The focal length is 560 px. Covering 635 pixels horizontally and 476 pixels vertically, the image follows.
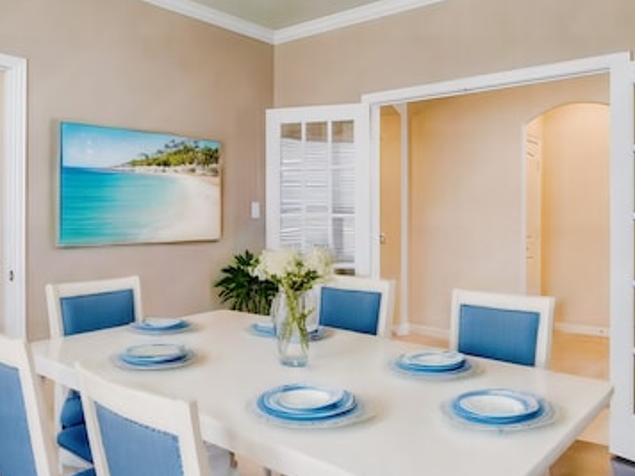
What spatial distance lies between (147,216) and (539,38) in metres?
2.60

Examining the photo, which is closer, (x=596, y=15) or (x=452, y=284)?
(x=596, y=15)

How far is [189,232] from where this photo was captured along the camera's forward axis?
385 centimetres

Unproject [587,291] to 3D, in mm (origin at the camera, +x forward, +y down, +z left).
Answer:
(6102, 555, -2822)

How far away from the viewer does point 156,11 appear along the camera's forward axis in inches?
142

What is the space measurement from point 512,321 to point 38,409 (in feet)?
5.34

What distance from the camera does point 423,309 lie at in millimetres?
6062

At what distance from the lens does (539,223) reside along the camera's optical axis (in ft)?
20.1

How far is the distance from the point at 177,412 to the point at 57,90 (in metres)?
2.77

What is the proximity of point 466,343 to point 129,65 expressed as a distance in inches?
104

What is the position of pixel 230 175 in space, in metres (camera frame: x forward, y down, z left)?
(4.18, -0.47, 0.66)

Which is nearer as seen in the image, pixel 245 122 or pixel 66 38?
pixel 66 38

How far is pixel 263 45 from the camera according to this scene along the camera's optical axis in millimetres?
4400

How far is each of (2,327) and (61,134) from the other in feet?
4.13

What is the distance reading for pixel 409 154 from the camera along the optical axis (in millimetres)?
6049

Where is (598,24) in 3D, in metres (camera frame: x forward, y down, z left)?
(3.08, -1.15, -1.50)

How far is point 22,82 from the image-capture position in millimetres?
2961

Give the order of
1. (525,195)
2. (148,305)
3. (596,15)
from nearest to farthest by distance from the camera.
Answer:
(596,15) < (148,305) < (525,195)

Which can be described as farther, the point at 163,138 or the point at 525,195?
the point at 525,195

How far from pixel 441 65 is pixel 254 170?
1.59m

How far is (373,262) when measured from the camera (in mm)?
4036

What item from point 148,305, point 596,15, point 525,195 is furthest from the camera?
point 525,195

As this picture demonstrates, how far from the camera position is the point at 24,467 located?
130cm
